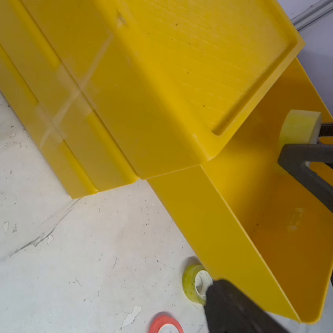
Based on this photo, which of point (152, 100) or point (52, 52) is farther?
point (52, 52)

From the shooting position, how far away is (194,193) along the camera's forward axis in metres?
0.203

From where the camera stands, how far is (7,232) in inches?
10.83

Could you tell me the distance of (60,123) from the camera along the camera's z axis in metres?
0.245

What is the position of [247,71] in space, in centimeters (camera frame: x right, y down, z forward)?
(5.7, -6.8, 22.5)

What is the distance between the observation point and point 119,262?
1.199 feet

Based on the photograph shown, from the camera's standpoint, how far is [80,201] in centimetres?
34.4

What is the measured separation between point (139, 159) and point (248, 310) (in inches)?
5.03

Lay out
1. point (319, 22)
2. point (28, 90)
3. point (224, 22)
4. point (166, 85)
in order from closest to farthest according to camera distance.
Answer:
point (166, 85), point (224, 22), point (28, 90), point (319, 22)

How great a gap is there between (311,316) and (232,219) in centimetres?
8.1

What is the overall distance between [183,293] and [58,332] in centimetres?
18.9

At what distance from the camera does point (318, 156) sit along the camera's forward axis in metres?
0.215

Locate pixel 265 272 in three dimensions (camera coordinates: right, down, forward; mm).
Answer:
(59, 64, 210)

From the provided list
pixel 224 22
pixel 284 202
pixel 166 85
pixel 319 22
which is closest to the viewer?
pixel 166 85

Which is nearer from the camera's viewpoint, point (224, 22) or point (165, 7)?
point (165, 7)

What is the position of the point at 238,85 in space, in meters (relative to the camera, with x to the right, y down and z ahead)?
(0.048, -0.056, 0.213)

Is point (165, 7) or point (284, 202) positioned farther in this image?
point (284, 202)

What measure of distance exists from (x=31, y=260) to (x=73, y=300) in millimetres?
69

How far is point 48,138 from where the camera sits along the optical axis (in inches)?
10.90

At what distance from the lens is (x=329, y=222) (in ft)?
0.911

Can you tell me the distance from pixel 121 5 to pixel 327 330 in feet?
2.170

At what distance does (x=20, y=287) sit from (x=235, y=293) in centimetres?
26.8

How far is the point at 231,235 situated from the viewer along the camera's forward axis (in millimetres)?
206
